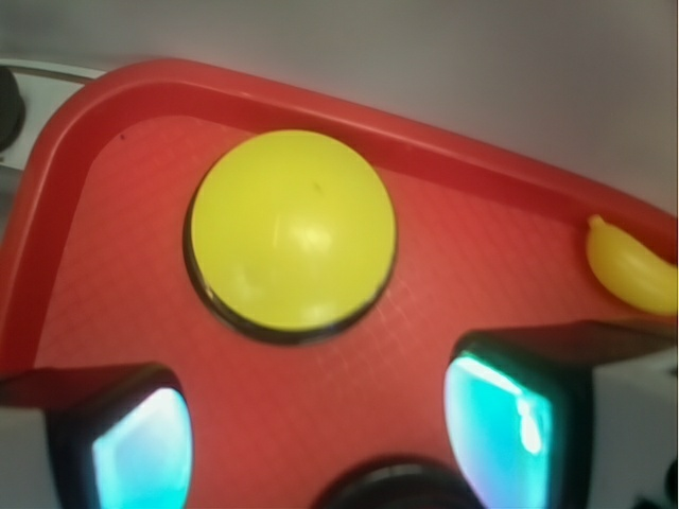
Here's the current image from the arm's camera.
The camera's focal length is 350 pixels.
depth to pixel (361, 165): 0.124 m.
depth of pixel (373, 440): 0.147 m.
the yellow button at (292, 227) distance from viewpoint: 0.114 m.
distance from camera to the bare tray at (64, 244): 0.140 m.
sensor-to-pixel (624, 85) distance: 0.107 m.
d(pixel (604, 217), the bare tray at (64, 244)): 0.248 m.
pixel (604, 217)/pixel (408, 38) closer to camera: Pixel (408, 38).
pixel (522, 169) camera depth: 0.156 m.
